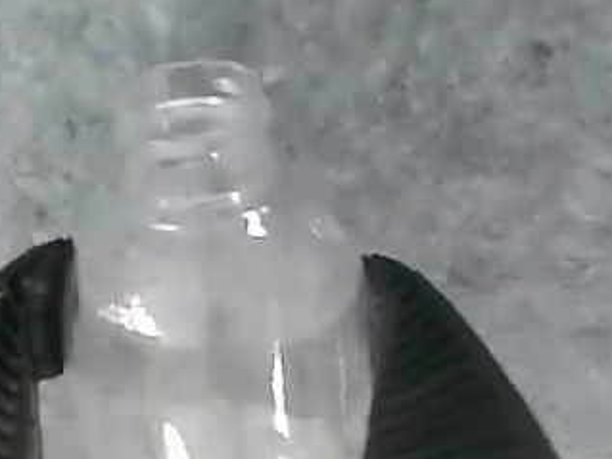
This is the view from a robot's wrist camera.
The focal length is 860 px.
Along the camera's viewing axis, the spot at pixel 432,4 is 0.120 m out.
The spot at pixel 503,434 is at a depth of 0.098 m.
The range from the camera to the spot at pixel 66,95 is 0.126 m.
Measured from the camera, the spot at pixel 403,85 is 0.126 m away.
